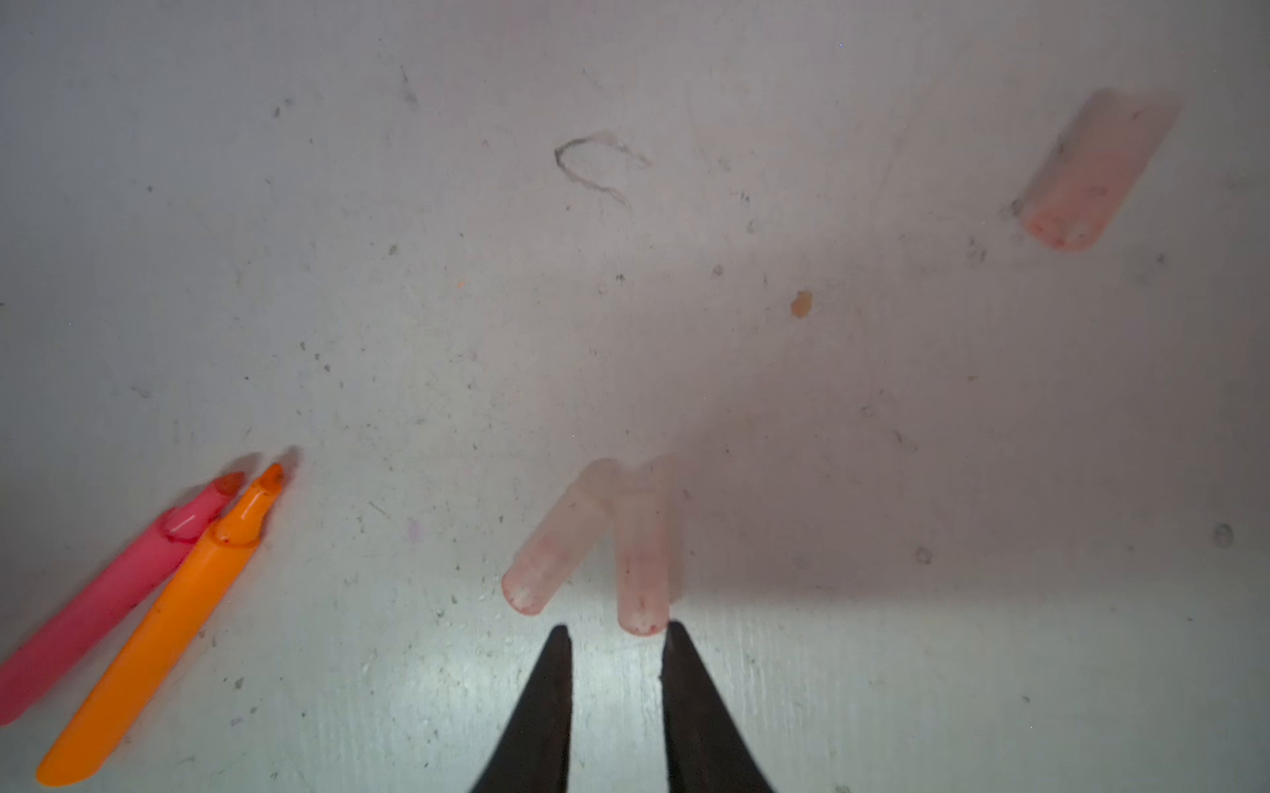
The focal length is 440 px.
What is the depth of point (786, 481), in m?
0.133
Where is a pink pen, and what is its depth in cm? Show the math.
Position in the image: (156, 552)
Opposite edges: (99, 575), (131, 609)
Size in pixels = √((131 − 99)² + (609 − 575)²) = 47 px
Actual size ≈ 1.5 cm
Depth = focal length × actual size ÷ size in pixels = 440 × 1.5 ÷ 47 = 14.0 cm
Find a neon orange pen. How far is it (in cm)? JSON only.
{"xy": [222, 552], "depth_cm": 13.9}
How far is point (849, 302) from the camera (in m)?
0.132
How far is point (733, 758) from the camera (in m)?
0.060
